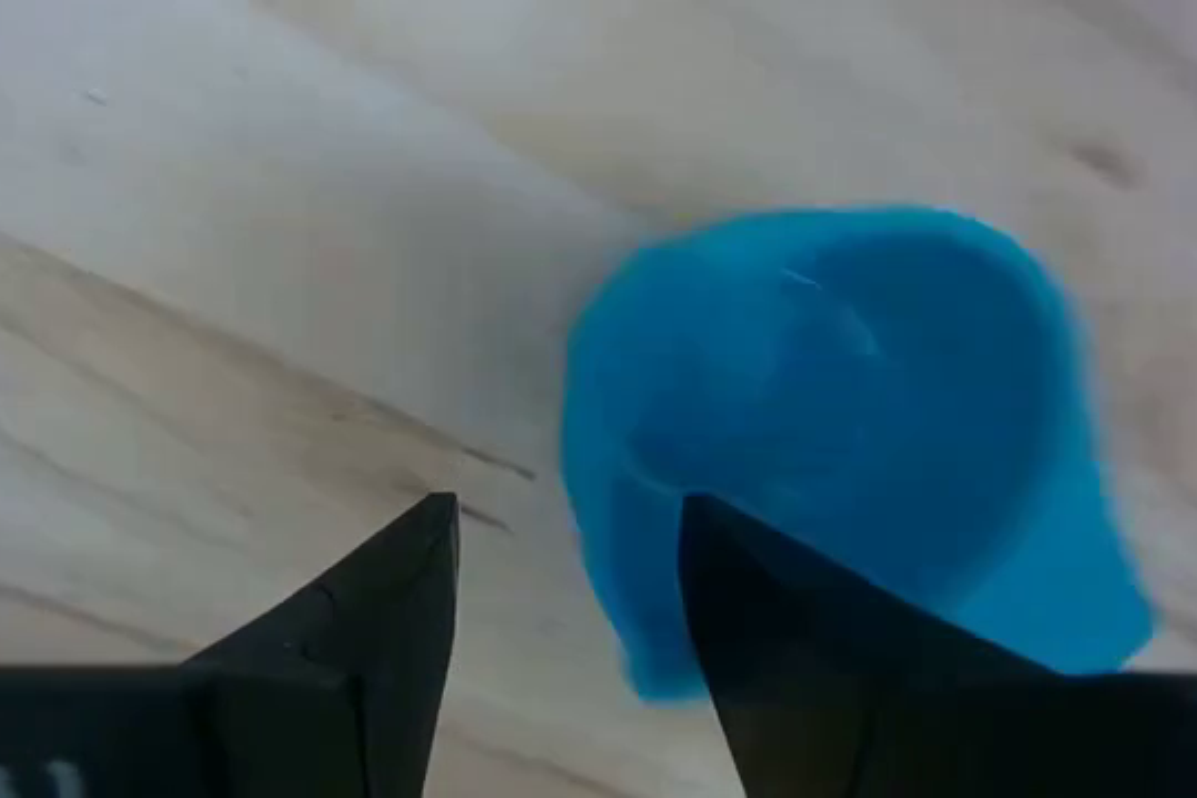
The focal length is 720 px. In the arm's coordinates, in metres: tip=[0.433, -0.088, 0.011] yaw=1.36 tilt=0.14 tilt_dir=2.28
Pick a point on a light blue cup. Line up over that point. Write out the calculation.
Light blue cup: pixel (823, 375)
Where the gripper would land: (560, 486)
Gap right in the image ~ 0.045 m
Gap up in the image ~ 0.019 m
Image right, in the arm's axes = (cos(yaw), sin(yaw)) = (cos(1.36), sin(1.36)) = (0.209, 0.978)
Image up, in the arm's axes = (-sin(yaw), cos(yaw)) = (-0.978, 0.209)
Move = gap right * image right + gap up * image up = 0.045 * (0.209, 0.978) + 0.019 * (-0.978, 0.209) = (-0.009, 0.048) m
Goal = tip + move = (0.433, -0.088) + (-0.009, 0.048) = (0.424, -0.040) m
Distance to move = sqrt((-0.009)**2 + 0.048**2) = 0.049 m
Lined up to begin with (within 0.02 m)? 0.049 >= 0.02, so no
